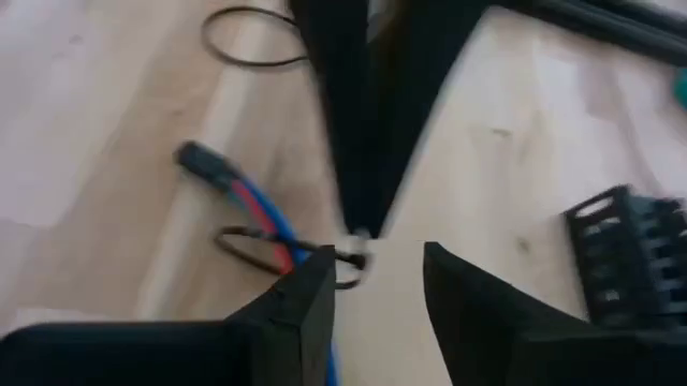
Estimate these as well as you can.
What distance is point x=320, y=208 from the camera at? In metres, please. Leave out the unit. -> 0.206
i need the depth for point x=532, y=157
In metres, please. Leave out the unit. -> 0.272
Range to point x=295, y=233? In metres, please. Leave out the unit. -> 0.195
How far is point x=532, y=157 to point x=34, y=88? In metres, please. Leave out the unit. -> 0.332
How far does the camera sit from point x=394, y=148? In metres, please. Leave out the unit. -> 0.083
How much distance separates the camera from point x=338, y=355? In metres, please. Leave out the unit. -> 0.173
